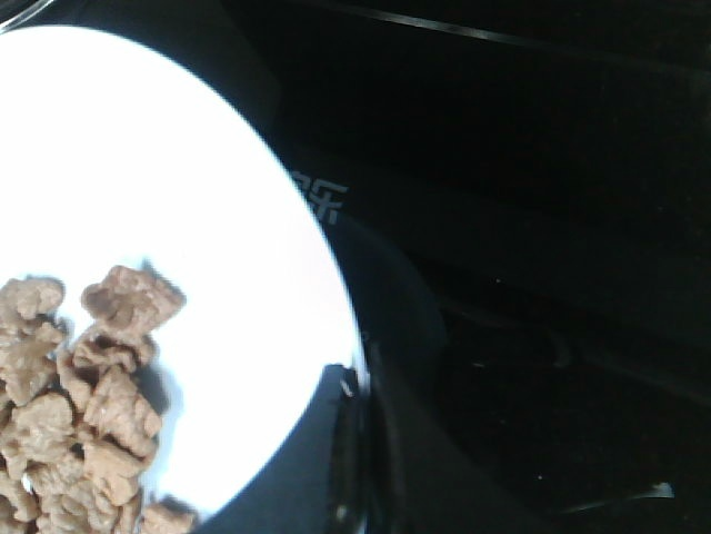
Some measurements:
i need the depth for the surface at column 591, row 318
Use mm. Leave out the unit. 173
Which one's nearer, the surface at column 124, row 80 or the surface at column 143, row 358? surface at column 124, row 80
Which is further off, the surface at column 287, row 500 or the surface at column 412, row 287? surface at column 412, row 287
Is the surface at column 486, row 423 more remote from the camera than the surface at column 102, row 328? yes
